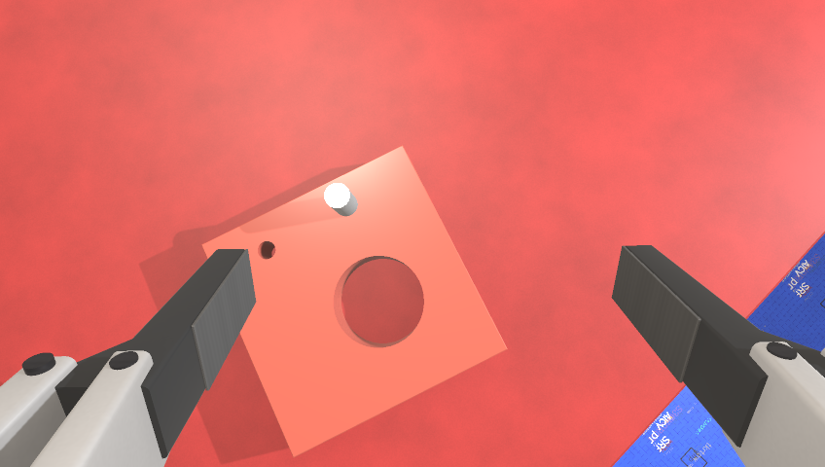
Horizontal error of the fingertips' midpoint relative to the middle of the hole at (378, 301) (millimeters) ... 32
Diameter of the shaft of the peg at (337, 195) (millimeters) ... 13
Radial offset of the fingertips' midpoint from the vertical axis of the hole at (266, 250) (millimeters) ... 96
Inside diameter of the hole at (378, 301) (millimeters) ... 50
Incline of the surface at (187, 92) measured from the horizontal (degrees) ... 0
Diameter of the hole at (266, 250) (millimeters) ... 10
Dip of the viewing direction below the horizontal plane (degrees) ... 82
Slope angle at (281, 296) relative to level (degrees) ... 0
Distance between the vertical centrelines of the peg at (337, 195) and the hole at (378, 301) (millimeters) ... 57
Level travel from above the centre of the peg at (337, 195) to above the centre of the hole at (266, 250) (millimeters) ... 51
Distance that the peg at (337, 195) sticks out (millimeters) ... 25
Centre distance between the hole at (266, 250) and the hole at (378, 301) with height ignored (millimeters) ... 70
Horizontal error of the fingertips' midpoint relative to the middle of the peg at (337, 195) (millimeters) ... 67
